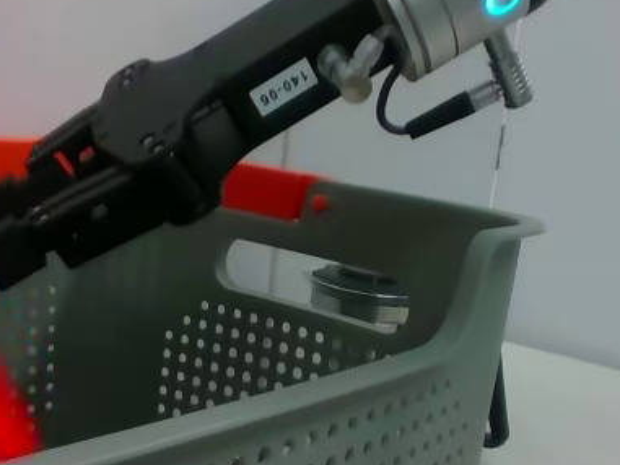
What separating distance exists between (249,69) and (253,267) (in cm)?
32.2

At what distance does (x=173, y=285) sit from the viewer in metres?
0.507

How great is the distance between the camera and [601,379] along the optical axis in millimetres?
875

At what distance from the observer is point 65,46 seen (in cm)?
50.8

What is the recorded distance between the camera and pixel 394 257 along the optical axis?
1.412 ft

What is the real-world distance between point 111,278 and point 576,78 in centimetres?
56.5

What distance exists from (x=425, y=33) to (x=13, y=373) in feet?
0.887

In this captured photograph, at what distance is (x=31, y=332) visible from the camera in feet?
1.614

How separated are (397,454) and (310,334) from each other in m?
0.155

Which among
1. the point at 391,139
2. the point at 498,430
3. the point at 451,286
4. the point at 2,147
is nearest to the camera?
the point at 451,286

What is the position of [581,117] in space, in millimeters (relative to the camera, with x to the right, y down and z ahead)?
(250, -105, 926)

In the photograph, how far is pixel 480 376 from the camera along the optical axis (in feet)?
1.181

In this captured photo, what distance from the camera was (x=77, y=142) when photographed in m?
0.390

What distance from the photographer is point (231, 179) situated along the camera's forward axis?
0.493 meters

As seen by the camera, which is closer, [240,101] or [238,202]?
[240,101]

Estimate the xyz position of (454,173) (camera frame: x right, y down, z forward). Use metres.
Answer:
(0.128, -0.053, 0.884)

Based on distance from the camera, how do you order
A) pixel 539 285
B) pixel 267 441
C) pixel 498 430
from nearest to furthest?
pixel 267 441
pixel 498 430
pixel 539 285

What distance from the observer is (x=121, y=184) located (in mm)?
356

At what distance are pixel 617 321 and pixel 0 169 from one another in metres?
0.634

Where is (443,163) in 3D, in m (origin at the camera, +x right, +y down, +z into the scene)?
(0.115, -0.060, 0.862)

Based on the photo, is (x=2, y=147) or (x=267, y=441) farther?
(x=2, y=147)

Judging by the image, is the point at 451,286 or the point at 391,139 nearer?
the point at 451,286

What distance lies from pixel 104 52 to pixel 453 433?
0.952ft
